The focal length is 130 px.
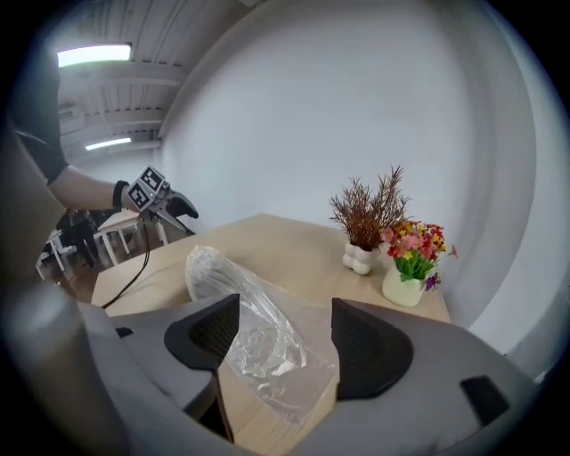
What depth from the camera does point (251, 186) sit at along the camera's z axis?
1.013 meters

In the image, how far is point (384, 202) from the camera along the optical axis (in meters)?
0.285

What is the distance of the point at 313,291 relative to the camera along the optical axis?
1.020 feet

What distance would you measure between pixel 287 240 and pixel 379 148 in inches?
24.18

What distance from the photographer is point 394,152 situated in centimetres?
46.5

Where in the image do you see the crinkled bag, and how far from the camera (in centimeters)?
(258, 329), 21.3 centimeters

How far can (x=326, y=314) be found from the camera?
0.246 metres

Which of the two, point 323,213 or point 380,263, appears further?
point 323,213

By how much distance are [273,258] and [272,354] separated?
29.6 centimetres

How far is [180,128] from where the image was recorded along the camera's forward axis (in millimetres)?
1544

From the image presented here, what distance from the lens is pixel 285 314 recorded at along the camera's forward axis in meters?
0.249

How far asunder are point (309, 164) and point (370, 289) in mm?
677

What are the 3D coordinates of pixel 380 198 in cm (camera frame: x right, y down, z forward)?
(23.4, -7.6, 28.9)

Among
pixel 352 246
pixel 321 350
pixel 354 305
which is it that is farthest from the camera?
pixel 352 246

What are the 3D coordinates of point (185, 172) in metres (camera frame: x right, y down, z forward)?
(-1.596, -0.900, 1.749)

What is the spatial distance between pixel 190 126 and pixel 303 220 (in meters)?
2.043

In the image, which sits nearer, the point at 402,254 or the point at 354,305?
the point at 354,305

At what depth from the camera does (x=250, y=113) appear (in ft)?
2.634
